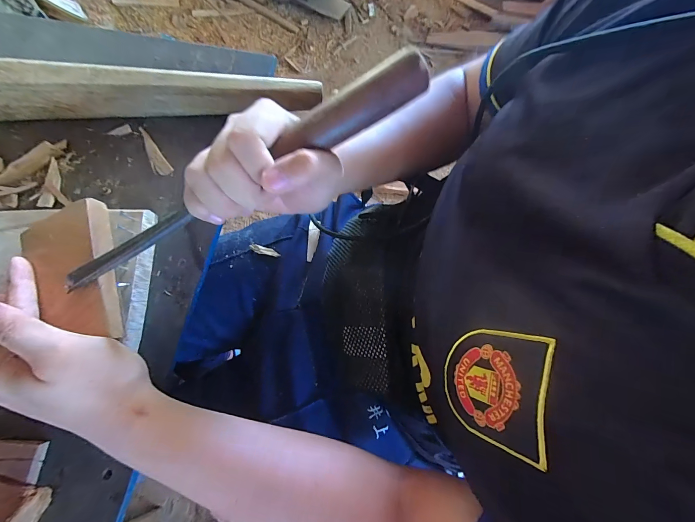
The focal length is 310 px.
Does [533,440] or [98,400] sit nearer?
[533,440]

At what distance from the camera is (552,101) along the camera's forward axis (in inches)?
7.53

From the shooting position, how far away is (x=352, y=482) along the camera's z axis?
10.21 inches

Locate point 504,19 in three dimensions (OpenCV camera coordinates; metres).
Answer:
(0.643, -0.991, 1.259)

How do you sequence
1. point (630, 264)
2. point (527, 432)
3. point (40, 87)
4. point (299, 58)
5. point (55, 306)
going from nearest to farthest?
1. point (630, 264)
2. point (527, 432)
3. point (55, 306)
4. point (40, 87)
5. point (299, 58)

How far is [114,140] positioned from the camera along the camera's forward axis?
0.331 m

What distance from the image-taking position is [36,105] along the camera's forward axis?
12.19 inches

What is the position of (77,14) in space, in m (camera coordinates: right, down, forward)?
(-1.021, -0.929, 1.159)

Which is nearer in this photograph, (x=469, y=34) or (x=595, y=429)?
(x=595, y=429)

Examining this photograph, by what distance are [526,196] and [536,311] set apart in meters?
0.071

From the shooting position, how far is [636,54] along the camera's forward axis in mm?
164

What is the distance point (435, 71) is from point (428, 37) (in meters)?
0.179

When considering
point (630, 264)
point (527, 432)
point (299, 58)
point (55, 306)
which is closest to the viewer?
point (630, 264)

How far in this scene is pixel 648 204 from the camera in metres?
0.143

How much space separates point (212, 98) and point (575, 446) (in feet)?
1.305

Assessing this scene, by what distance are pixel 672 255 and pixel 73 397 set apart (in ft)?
1.095

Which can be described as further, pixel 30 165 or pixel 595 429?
pixel 30 165

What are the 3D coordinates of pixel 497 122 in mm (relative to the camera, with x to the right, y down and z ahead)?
(116, -107, 237)

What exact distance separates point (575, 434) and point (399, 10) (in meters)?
1.701

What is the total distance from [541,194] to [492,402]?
0.127m

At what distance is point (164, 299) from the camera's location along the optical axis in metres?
0.287

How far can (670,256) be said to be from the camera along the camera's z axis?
0.129 meters

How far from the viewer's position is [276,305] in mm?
428
